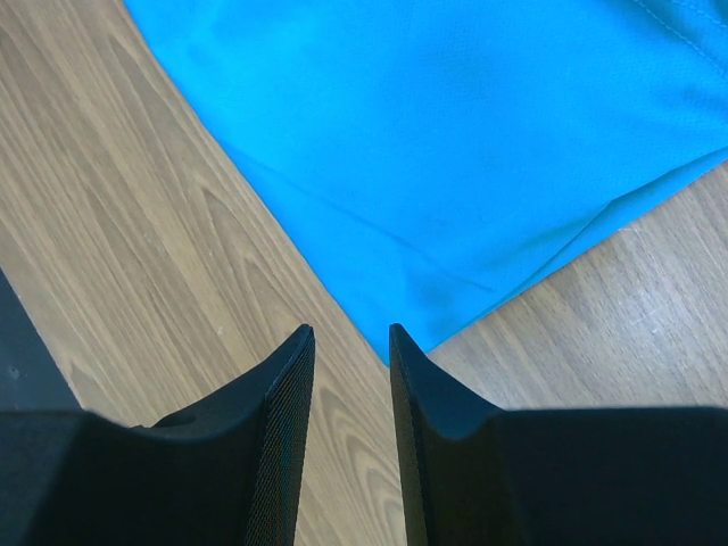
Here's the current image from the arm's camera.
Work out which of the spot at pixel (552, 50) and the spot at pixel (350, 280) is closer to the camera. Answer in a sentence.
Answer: In the depth comparison of the spot at pixel (552, 50) and the spot at pixel (350, 280), the closer one is the spot at pixel (552, 50).
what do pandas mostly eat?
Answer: bamboo
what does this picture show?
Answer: a black two-fingered gripper near the corner of a blue cloth item on a wood-grain surface.
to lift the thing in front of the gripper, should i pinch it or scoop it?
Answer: pinch
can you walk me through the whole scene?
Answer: a bright blue piece of fabric, maybe a shirt, lies mostly flat on a wood-grain surface with a corner pointing toward the camera. two black gripper fingers reach in from the bottom, close to that corner. there's also a dark area along the left edge.
